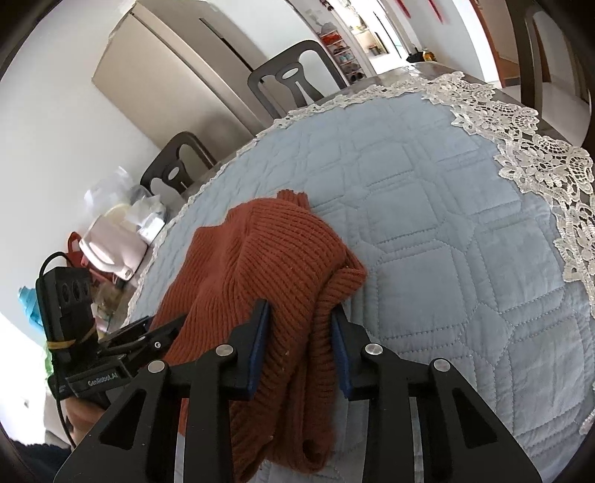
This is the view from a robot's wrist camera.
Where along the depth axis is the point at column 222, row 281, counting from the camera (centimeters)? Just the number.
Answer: 14.5
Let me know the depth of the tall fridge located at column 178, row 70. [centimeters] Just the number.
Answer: 73.7
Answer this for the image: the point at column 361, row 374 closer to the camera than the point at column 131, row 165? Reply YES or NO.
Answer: YES
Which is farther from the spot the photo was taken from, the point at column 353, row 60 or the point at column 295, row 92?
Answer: point at column 353, row 60
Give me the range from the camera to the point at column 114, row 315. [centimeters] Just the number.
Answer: 49.7
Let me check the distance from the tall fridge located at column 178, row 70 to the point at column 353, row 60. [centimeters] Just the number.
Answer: 241.9
